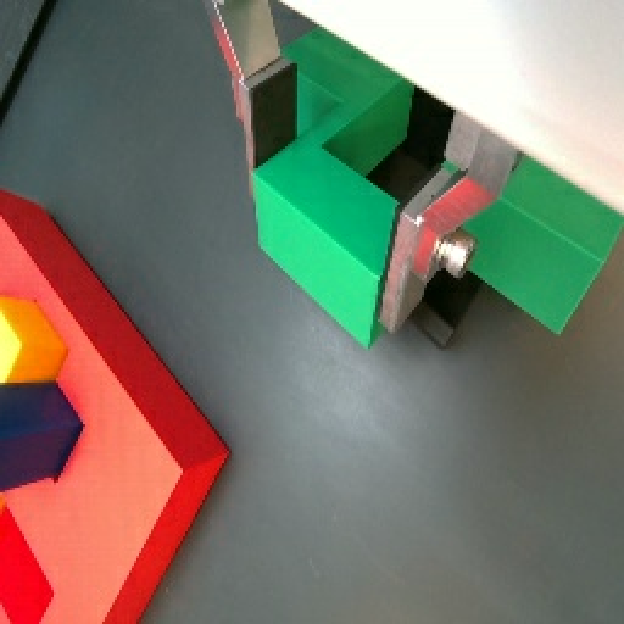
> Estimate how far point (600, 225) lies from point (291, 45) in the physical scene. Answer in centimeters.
16.9
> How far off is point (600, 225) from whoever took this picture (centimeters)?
14.8
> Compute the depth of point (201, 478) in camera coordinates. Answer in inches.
8.9
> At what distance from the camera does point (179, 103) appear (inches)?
11.2
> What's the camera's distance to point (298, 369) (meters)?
0.240
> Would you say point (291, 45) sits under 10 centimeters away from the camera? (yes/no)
No.
